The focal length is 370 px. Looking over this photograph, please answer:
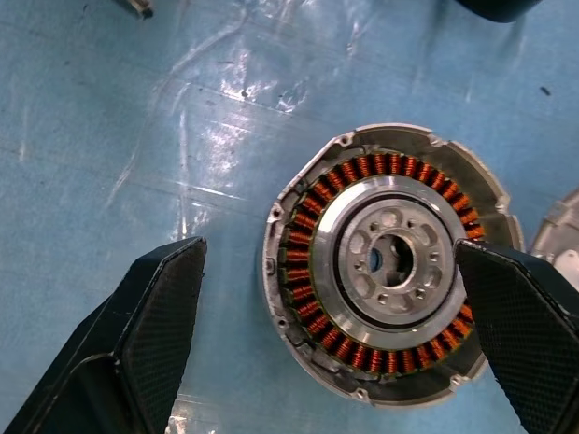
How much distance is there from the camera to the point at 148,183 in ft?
0.432

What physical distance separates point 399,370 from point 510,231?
64 millimetres

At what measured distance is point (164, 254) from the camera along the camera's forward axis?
3.17 inches

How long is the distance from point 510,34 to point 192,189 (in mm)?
169

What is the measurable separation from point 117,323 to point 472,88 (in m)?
0.176

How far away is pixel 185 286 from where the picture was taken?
0.085m

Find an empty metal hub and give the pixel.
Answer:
[391,254]

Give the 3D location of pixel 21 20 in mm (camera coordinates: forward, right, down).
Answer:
(127, -93, -69)

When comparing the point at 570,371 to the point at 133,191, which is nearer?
the point at 570,371

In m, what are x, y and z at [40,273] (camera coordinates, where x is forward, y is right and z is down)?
(0.120, -0.082, 0.019)

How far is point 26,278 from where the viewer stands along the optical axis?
0.119 metres

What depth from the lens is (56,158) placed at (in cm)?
12.5

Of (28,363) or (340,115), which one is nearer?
(28,363)

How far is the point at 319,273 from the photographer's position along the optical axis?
12.0 cm

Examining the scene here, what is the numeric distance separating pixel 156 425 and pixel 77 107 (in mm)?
111

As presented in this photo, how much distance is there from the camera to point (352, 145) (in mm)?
131

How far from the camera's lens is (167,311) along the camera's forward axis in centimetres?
7.3

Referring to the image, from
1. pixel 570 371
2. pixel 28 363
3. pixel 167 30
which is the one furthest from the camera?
pixel 167 30
